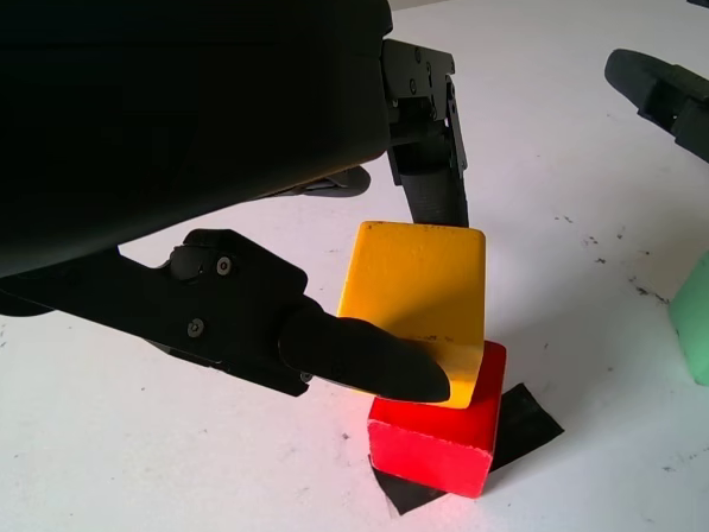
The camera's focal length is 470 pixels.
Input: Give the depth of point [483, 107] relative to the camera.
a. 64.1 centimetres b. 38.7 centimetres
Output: b.
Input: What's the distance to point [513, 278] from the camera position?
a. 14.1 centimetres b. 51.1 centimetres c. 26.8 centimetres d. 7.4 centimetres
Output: c.
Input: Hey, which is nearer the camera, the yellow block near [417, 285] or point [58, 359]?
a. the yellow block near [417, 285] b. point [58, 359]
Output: a.
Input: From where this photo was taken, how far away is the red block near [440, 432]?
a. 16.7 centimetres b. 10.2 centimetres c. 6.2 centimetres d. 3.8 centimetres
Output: a.
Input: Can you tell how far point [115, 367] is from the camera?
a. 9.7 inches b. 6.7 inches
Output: a.
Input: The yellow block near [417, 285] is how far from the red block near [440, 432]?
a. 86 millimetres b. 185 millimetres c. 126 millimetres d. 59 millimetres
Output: d.
